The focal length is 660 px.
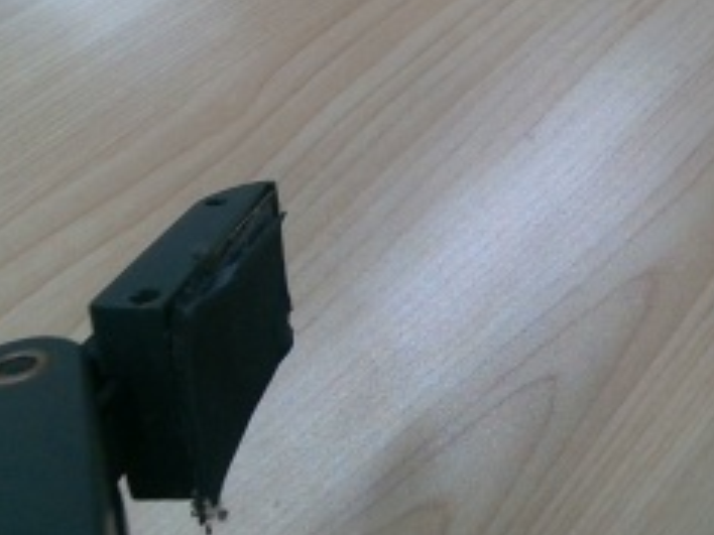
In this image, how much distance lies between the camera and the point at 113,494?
0.066 m

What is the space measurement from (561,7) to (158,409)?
185 millimetres

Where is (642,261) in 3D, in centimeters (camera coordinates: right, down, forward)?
(7.6, -0.1, 16.6)

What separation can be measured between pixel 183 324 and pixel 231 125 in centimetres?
13.7

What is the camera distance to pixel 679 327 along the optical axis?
0.157m

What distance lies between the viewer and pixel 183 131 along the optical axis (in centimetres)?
20.7

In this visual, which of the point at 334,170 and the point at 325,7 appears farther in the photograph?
the point at 325,7

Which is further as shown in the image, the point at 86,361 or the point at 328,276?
the point at 328,276

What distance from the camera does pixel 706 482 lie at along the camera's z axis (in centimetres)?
14.2

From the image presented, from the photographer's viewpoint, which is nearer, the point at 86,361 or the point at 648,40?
the point at 86,361

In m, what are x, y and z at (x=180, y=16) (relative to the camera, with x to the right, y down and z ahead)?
(-0.058, -0.084, 0.228)

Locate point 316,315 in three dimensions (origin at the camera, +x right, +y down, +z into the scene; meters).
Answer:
(-0.010, 0.012, 0.175)

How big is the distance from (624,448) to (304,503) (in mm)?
75

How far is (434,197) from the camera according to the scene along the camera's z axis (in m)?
0.184

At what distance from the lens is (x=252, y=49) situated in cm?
21.7

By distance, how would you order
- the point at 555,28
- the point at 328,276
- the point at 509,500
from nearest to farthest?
the point at 509,500
the point at 328,276
the point at 555,28

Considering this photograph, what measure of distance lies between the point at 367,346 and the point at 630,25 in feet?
0.437

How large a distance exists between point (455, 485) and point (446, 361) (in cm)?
2.9

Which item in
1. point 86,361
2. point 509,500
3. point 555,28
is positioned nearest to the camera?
point 86,361

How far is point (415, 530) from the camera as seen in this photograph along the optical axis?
0.150 meters

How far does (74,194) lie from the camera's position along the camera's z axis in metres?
0.203

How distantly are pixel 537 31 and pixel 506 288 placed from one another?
91mm

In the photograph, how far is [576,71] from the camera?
7.65 inches
